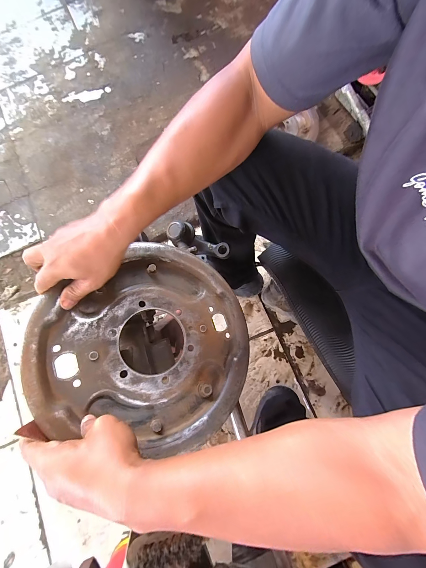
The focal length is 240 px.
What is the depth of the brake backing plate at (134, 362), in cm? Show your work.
Edges: (22, 350), (250, 350)
Real size ≈ 32.9 cm
Size in the image = 250 - 22 = 228 px
Distance = focal length × real size / size in the image = 240 × 32.9 / 228 = 34.6 cm
